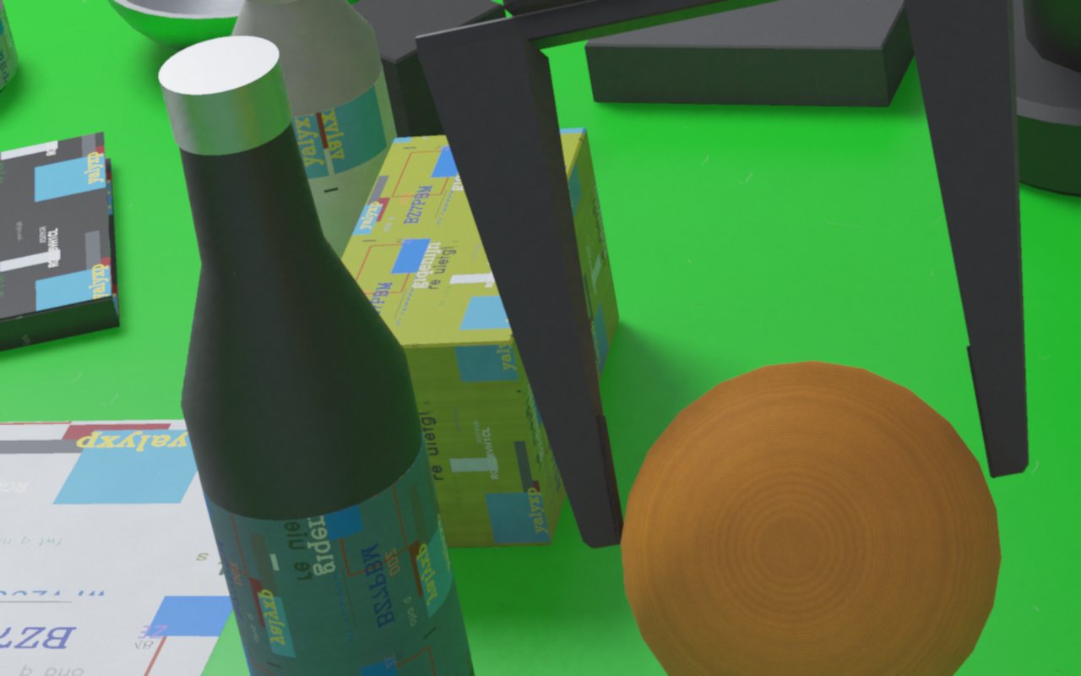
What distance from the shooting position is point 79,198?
49.00 inches

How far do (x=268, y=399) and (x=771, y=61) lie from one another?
44.2 centimetres

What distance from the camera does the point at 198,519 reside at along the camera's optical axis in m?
1.070

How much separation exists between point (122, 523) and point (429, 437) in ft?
0.405

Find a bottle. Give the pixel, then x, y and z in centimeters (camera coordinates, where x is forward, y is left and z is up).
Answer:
(300, 402), at (83.8, 6.0, -1.6)

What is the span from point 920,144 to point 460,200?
0.215 m

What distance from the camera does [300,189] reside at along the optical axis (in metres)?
0.829

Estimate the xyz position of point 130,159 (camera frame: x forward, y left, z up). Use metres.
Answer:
(1.294, 0.159, 0.069)

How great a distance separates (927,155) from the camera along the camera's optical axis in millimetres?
1195

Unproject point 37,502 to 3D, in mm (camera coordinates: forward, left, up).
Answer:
(1094, 165, -54)

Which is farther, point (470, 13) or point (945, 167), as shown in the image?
point (470, 13)

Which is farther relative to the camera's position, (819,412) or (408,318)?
(408,318)

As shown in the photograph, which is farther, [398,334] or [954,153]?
[398,334]

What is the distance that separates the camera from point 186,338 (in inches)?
46.04

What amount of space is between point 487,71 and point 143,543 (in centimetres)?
41.2

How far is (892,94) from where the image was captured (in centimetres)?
123.3

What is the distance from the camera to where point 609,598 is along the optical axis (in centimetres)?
99.7

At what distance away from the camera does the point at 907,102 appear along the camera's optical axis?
1231 millimetres
